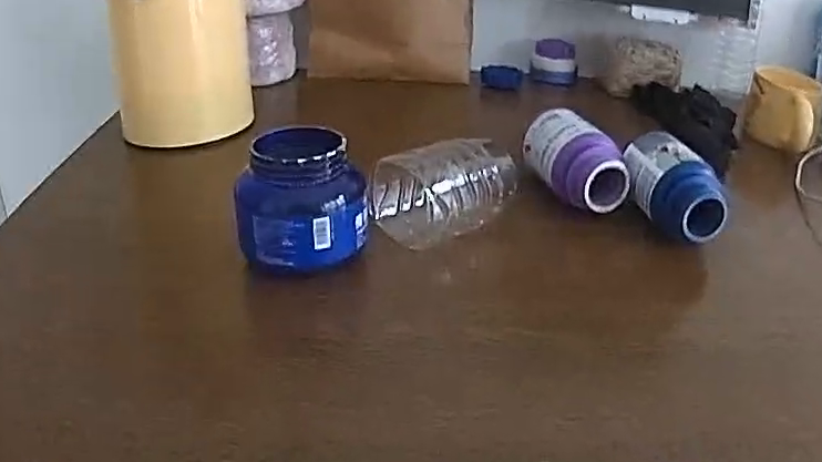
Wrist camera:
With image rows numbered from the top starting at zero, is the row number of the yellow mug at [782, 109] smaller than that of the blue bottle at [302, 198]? yes
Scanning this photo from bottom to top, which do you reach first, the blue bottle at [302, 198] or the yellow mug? the blue bottle
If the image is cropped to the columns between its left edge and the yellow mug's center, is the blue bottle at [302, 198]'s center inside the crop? yes
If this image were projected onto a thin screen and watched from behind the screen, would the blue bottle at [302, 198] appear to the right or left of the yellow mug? right
